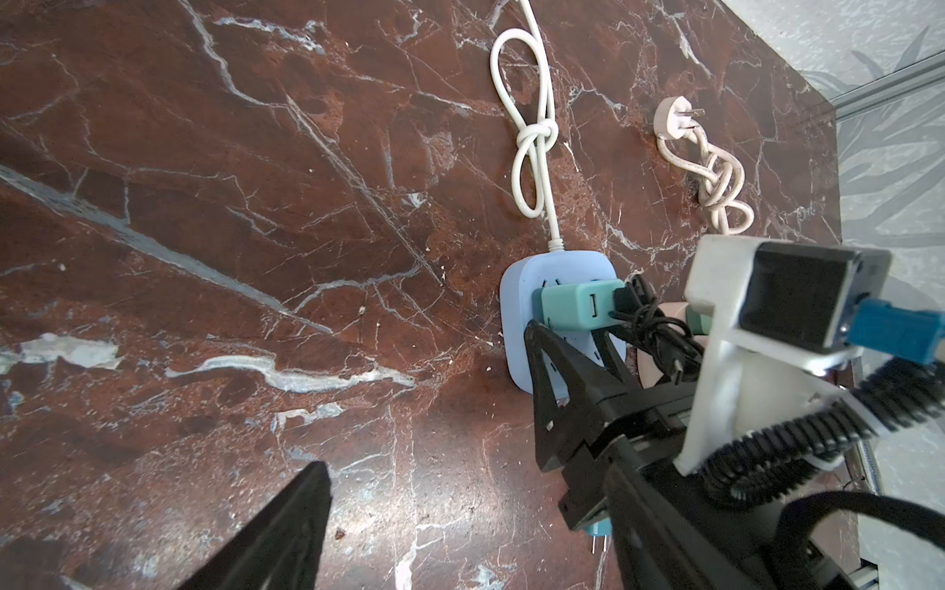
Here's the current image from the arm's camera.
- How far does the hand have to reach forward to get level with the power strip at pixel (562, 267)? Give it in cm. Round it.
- 16 centimeters
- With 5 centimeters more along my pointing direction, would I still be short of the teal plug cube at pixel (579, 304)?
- yes
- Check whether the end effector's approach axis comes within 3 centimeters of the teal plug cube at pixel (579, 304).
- no
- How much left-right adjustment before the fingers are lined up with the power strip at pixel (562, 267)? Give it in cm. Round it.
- right 7 centimeters
